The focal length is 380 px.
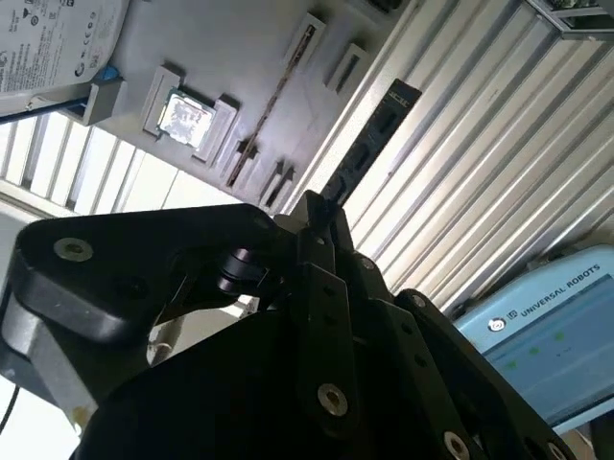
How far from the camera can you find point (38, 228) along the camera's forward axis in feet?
0.24

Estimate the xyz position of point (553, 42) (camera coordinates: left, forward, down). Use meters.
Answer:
(-0.185, 0.282, -0.140)

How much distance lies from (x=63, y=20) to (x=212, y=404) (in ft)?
0.77

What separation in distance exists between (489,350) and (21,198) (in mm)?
480

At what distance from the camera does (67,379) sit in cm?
6.2

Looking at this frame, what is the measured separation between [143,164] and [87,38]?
11.3 centimetres

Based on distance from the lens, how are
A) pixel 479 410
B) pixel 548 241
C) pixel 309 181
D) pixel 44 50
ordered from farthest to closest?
pixel 548 241 → pixel 309 181 → pixel 44 50 → pixel 479 410

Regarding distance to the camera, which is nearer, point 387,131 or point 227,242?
point 227,242

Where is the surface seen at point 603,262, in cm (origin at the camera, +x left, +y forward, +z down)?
(-26.7, 33.6, 2.9)

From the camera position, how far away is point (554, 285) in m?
0.35

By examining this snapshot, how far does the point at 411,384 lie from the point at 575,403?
1.590ft

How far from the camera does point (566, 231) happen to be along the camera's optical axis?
358 mm

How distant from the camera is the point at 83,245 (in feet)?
0.24

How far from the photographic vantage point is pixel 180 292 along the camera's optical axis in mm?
94

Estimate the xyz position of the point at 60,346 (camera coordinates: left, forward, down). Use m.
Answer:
(0.041, 0.063, 0.020)

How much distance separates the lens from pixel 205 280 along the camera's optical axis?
102 millimetres

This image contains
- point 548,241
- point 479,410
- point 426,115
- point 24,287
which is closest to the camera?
point 24,287

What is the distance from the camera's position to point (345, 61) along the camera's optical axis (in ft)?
0.87

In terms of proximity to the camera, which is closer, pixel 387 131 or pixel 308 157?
pixel 387 131

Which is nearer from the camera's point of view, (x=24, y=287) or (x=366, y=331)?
(x=24, y=287)

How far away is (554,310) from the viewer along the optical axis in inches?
14.26

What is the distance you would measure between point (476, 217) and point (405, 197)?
0.07 metres

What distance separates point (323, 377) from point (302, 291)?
2.5 cm
